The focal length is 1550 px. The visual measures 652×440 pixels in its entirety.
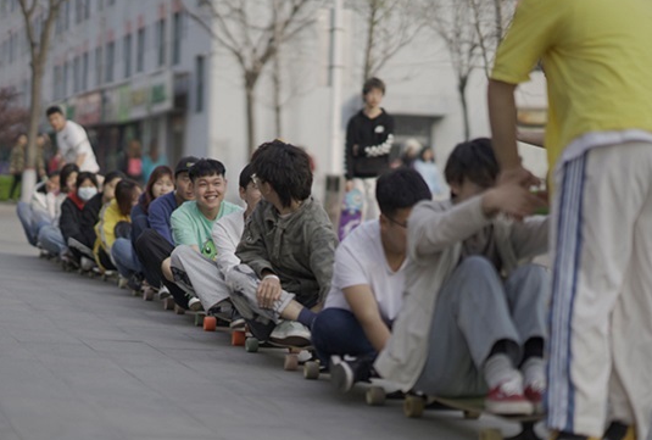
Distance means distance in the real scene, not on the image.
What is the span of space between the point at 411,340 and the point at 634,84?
4.69ft

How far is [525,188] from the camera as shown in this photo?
18.9 ft

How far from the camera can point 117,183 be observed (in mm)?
15124

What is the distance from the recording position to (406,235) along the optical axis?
7.02m

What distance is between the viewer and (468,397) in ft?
21.1

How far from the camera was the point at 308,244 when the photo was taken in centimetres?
872

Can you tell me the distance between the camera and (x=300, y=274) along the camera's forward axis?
893cm

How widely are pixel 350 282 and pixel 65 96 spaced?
2493 inches

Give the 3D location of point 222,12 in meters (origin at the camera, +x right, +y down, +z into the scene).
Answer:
(-2.85, -5.69, 42.73)

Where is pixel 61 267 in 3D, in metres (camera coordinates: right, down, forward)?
(-3.01, 0.54, 17.67)

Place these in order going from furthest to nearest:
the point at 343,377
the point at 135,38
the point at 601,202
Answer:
the point at 135,38
the point at 343,377
the point at 601,202

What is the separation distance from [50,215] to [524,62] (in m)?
14.1

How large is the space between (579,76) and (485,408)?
1.36 metres

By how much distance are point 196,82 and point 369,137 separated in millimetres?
29555

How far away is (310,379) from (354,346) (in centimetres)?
101

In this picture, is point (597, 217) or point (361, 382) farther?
point (361, 382)

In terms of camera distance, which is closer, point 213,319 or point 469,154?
point 469,154

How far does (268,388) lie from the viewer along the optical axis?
306 inches

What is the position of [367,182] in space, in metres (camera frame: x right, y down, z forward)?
(0.50, -0.45, 18.64)

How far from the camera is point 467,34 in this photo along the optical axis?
35.5 meters

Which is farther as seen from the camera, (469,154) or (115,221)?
(115,221)

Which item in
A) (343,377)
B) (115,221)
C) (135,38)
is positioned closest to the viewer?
(343,377)

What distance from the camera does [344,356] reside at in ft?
24.2
